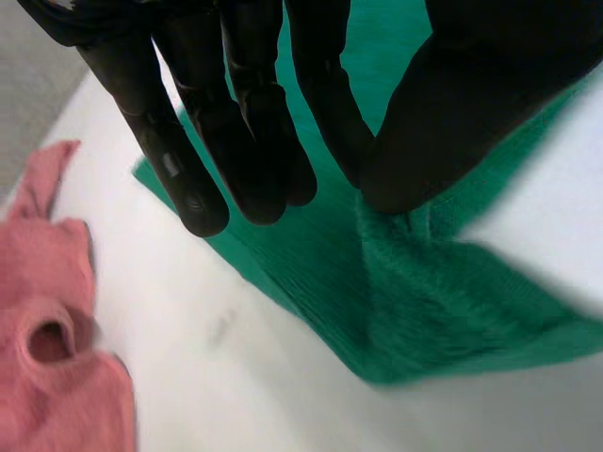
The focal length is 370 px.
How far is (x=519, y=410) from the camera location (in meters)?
0.142

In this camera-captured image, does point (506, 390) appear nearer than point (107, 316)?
Yes

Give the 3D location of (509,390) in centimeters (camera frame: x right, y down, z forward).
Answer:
(8.2, 6.4, 14.6)

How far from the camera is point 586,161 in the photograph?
159mm

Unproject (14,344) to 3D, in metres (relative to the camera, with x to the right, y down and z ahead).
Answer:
(-0.248, 0.099, 0.316)

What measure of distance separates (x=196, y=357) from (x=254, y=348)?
0.048 metres

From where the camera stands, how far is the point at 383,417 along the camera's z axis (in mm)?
169

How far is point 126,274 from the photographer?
1.033 ft

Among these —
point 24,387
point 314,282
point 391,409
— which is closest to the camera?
point 391,409

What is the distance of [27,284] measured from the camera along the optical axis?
0.367 m

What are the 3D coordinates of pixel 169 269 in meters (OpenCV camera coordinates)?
(-0.103, 0.032, 0.286)

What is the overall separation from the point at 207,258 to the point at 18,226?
255 millimetres

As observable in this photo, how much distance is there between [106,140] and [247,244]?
30.2 centimetres

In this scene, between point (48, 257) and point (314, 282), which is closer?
point (314, 282)

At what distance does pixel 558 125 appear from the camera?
0.170 meters

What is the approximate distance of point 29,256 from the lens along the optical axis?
0.371m

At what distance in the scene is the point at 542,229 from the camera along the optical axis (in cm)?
15.6

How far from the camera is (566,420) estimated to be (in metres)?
0.135

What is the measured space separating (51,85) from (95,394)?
54.5cm

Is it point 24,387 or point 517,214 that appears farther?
point 24,387

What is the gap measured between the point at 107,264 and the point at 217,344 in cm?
16.5

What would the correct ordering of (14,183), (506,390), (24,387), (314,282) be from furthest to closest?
1. (14,183)
2. (24,387)
3. (314,282)
4. (506,390)

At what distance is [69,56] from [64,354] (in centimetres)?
52.6
